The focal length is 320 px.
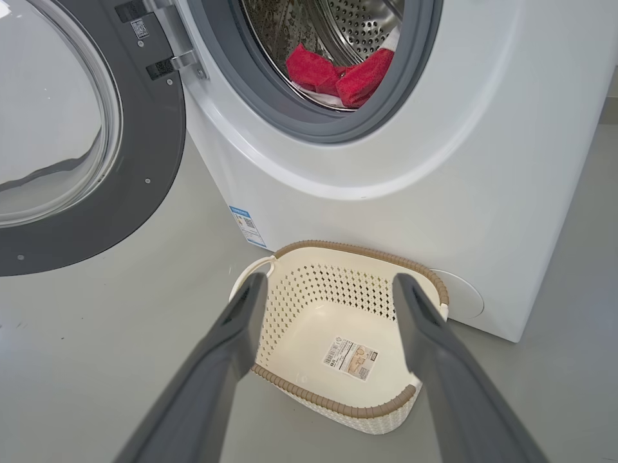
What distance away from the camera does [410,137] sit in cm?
34.7

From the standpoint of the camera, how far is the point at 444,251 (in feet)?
1.318

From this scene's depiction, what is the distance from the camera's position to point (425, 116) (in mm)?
321

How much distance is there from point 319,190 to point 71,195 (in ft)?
1.170

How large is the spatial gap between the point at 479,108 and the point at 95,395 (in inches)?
30.23

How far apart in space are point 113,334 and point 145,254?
264 mm

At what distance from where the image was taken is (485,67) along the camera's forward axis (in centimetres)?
25.7

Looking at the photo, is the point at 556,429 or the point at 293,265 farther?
the point at 293,265

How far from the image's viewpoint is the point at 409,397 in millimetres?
307

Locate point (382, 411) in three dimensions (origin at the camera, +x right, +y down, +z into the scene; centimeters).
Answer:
(7.1, 17.6, 30.3)

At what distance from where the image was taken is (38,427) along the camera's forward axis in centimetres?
57.9

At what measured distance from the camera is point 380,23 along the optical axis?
23.80 inches

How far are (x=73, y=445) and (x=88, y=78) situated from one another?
58.9cm

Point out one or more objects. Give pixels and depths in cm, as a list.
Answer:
- clothes [339,74]: 45.0 cm
- basket [358,253]: 49.8 cm

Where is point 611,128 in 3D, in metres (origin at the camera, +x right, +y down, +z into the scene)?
(0.793, -0.272, 0.781)

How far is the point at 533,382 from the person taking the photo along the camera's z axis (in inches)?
16.31

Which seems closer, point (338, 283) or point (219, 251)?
point (338, 283)

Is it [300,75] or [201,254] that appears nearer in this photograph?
[300,75]
